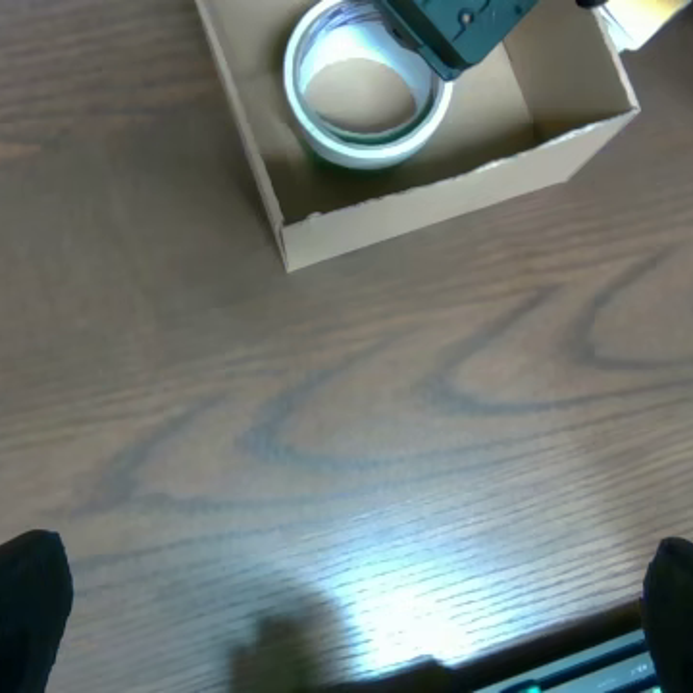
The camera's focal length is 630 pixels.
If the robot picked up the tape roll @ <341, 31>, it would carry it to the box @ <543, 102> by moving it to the right in the frame.
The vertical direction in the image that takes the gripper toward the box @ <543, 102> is up.
